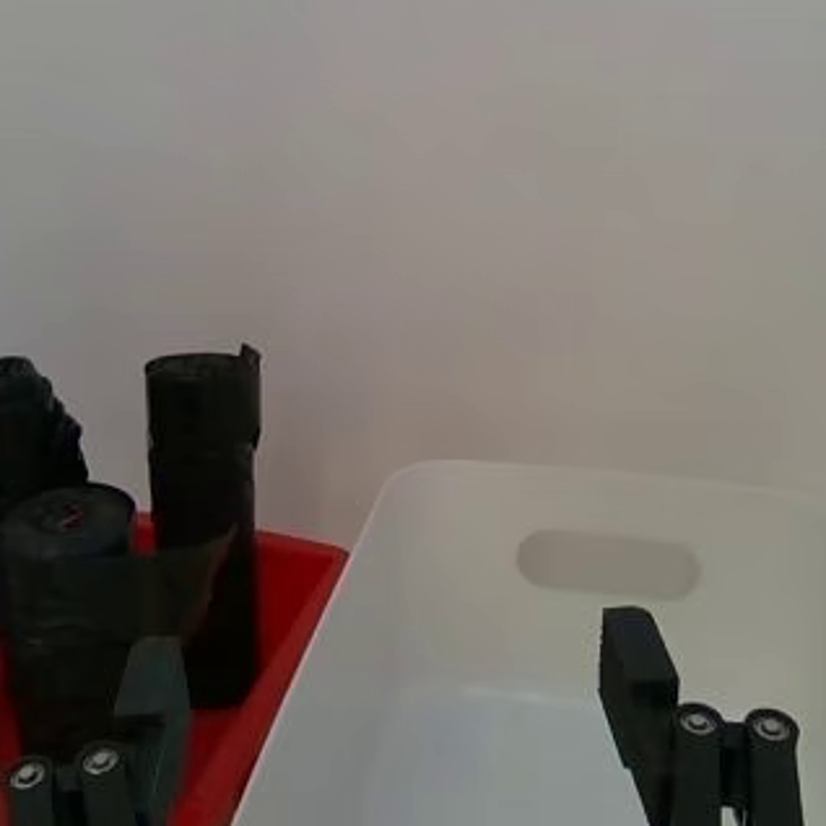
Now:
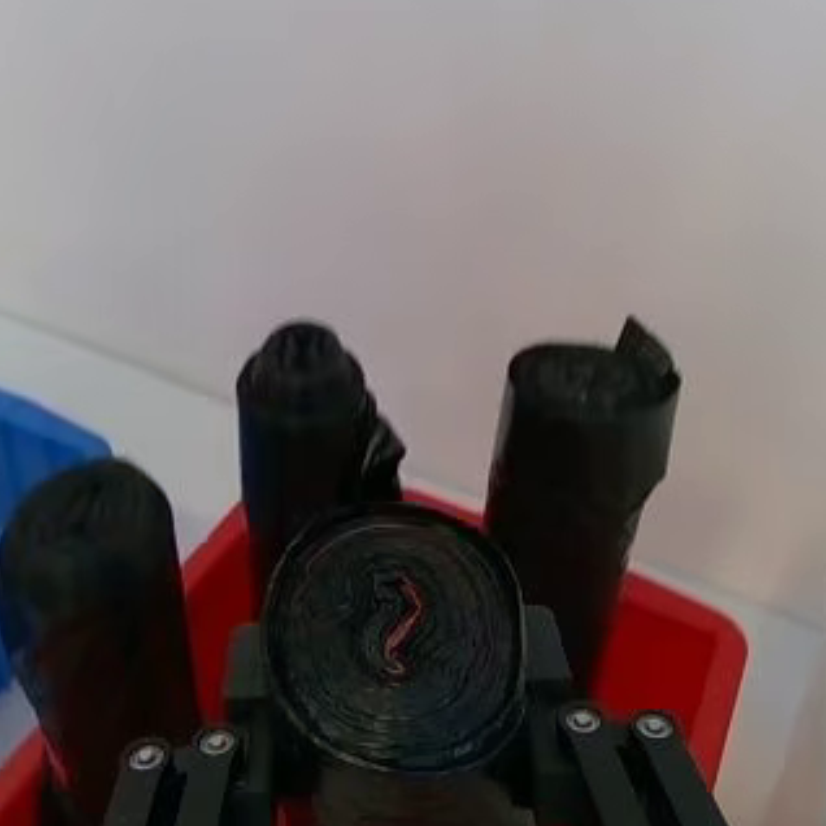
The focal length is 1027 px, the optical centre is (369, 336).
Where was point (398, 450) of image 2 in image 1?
[76, 428]
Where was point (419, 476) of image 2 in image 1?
hidden
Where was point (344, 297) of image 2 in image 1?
[75, 401]
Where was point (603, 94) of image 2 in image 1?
[225, 216]
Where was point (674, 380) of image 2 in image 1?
[256, 361]
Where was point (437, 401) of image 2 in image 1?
hidden
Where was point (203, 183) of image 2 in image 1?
out of view
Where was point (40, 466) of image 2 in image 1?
out of view
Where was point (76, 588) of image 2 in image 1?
out of view
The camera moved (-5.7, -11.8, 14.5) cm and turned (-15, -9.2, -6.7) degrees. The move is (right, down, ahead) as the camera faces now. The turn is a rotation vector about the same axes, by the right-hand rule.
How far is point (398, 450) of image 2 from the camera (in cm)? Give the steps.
Same point in image 1: (76, 428)
Lens distortion: small
With the camera's turn undone = (76, 428) rotated by (15, 9.2, 6.7) degrees = (253, 134)
Disparity in y = 134 - 450 = -316 px
Pixels from centre = 134 - 336 = -202 px
Depth = (focal length * move down - pixels from centre * move ahead) / disparity = (1027 * (-11.8) - (-202) * 14.5) / (-316) = (-12118.6 - (-2929)) / (-316) = -9189.6 / (-316) = 29.1 cm
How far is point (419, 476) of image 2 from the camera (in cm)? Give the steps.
Same point in image 1: hidden, so can't triangulate
Depth by eye ~ 49.7 cm
